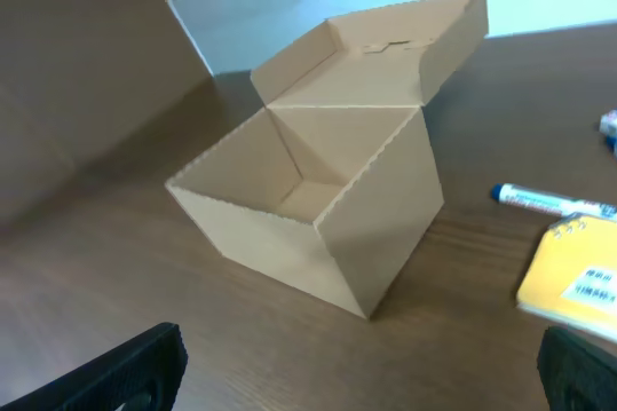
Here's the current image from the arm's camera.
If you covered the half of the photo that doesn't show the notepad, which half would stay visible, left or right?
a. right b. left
a
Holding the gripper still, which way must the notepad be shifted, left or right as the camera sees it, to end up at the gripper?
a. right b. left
b
